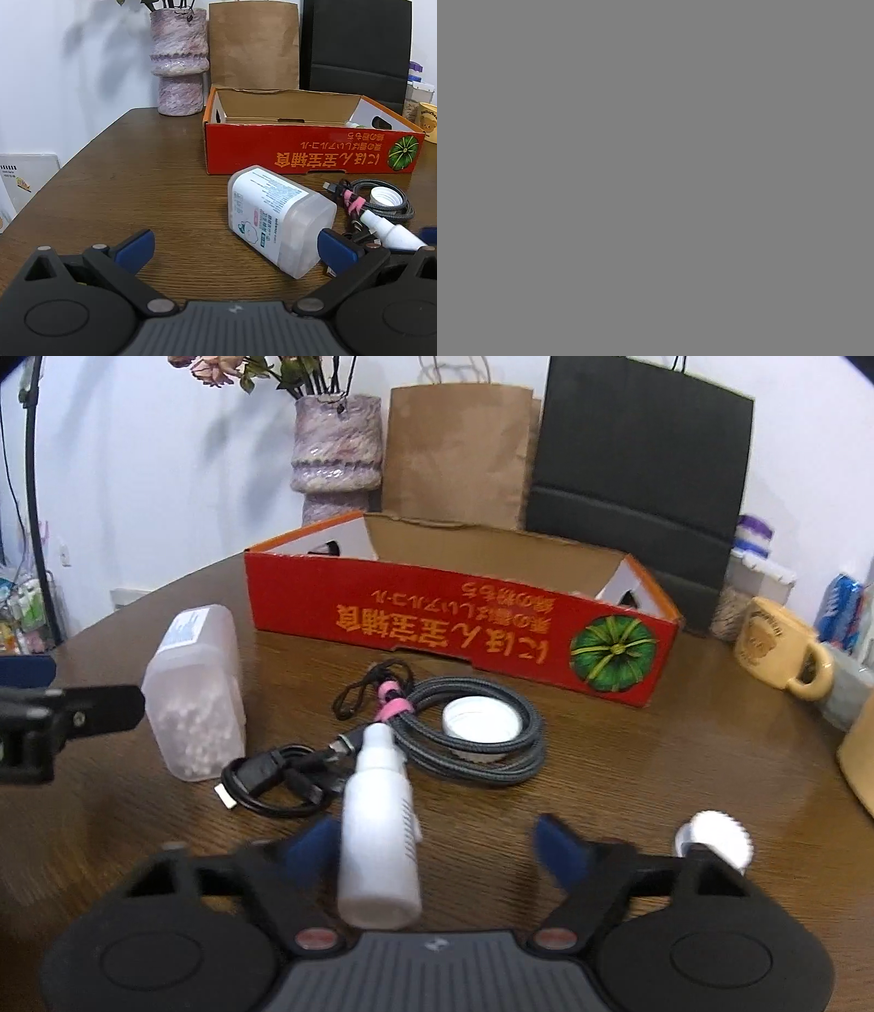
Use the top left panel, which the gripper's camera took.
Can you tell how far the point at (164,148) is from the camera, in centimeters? The distance between the lens and the point at (164,148) is 41.4 centimeters.
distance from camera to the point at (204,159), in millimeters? The point at (204,159) is at a depth of 375 millimeters.
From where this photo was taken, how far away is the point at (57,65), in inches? Looking through the camera, the point at (57,65) is about 24.4 inches away.
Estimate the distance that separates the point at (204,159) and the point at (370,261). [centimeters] A straight line from the point at (204,159) to the point at (370,261) would be 31.2 centimeters long.
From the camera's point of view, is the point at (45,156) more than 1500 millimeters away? No.
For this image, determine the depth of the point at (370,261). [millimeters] The z-distance from the camera to the point at (370,261) is 78 millimeters.
